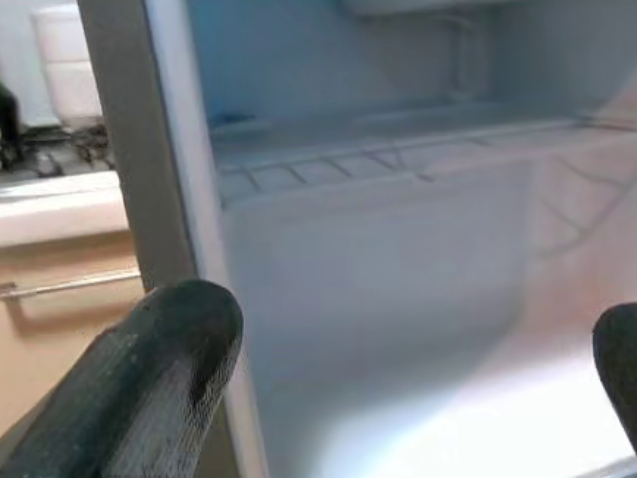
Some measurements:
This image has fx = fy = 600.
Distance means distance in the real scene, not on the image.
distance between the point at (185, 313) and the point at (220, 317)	0.9 centimeters.
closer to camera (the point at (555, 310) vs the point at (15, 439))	The point at (15, 439).
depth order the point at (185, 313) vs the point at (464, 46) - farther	The point at (464, 46).
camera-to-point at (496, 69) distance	62.1 centimeters.
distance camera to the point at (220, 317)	9.5 centimeters.
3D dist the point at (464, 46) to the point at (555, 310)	28.7 centimeters.
